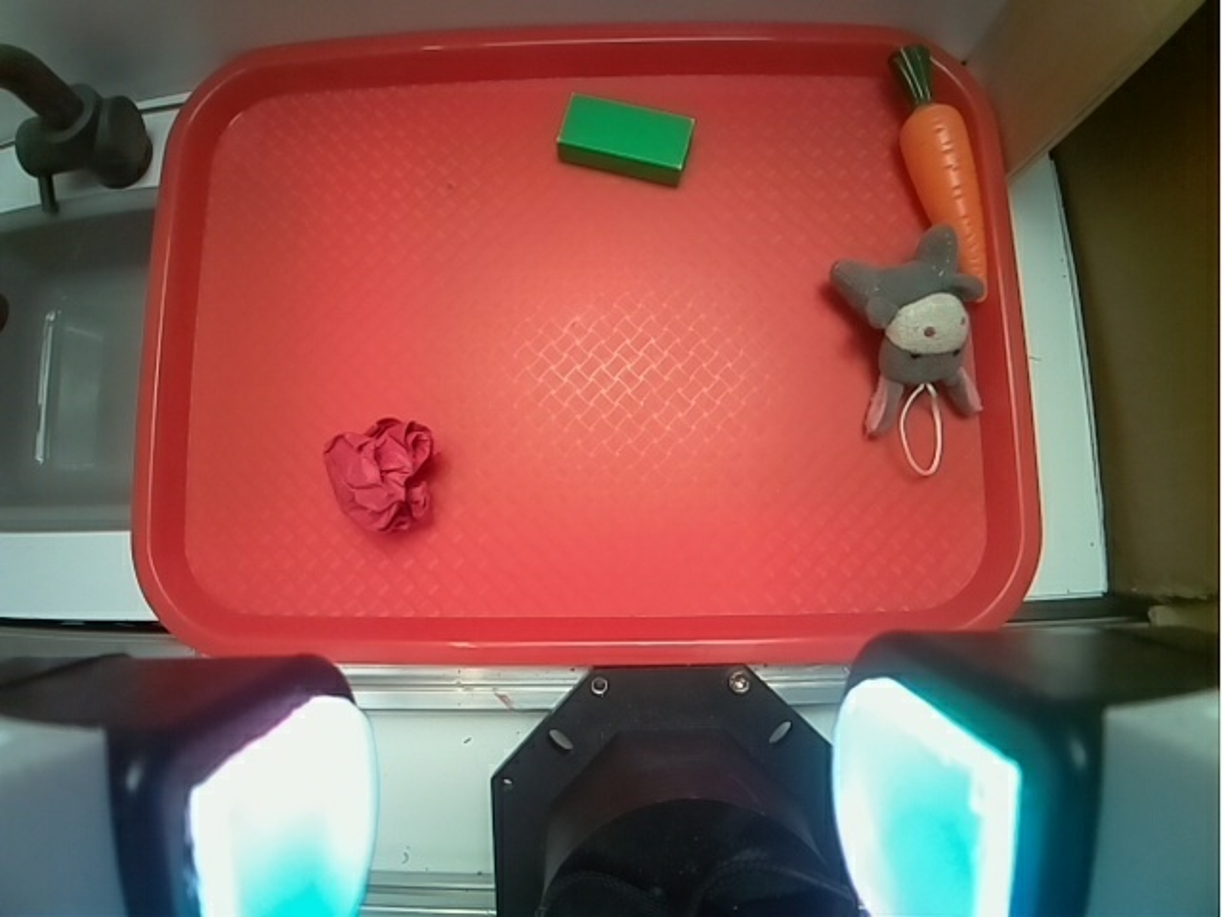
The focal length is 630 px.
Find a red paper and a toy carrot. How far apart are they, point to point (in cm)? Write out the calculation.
Red paper: at (380, 474), depth ≈ 30.2 cm
Toy carrot: at (942, 159), depth ≈ 31.1 cm
Offset in the image plane ≈ 32.6 cm
Depth offset = 31.1 − 30.2 = 0.9 cm
Distance = √(offset in the image plane² + depth offset²) = √(32.6² + 0.9²) = 32.6 cm
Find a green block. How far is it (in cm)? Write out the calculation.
Pixel: (627, 138)
Edge pixels: (563, 124), (687, 153)
Size in the image = √((687 − 563)² + (153 − 124)²) = 127 px
Actual size ≈ 6.8 cm
Depth = focal length × actual size / size in the image = 630 × 6.8 / 127 = 33.7 cm
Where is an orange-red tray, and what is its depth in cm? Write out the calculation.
Pixel: (611, 575)
Edge pixels: (146, 349), (1022, 342)
Size in the image = √((1022 − 146)² + (349 − 342)²) = 876 px
Actual size ≈ 45.2 cm
Depth = focal length × actual size / size in the image = 630 × 45.2 / 876 = 32.5 cm
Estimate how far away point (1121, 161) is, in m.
0.288
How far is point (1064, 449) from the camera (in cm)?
31.9
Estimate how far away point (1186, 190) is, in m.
0.249
